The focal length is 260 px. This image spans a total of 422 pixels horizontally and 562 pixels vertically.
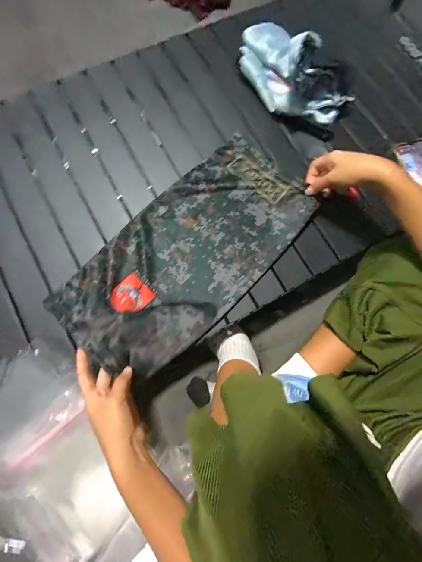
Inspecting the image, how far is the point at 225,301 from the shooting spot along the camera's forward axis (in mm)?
447

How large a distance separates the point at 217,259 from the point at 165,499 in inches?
13.40

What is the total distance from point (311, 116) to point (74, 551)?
807 millimetres

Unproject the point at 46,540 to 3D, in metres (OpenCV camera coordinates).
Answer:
(-0.229, 0.362, 0.368)

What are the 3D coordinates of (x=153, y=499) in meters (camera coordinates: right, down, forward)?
(-0.064, 0.245, 0.295)

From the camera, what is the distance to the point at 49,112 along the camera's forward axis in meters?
0.51

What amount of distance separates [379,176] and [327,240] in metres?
0.14

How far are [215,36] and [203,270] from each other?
0.56 m

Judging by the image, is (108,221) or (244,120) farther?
(244,120)

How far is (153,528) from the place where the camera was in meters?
0.28

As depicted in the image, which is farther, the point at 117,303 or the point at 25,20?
the point at 25,20

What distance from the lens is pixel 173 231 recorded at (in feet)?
1.55

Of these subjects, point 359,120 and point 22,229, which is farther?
point 359,120

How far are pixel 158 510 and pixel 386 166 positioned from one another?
20.55 inches

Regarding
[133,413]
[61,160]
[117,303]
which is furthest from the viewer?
[61,160]

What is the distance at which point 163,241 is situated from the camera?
18.49 inches

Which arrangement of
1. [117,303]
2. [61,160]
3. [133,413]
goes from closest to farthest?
[133,413] < [117,303] < [61,160]

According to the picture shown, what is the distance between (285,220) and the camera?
0.48 metres

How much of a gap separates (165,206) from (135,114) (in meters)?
0.21

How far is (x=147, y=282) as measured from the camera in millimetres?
448

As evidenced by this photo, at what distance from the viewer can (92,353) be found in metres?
0.38

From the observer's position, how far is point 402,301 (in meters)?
0.40

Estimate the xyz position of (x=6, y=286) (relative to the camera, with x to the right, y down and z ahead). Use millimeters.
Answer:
(-348, 9, 449)
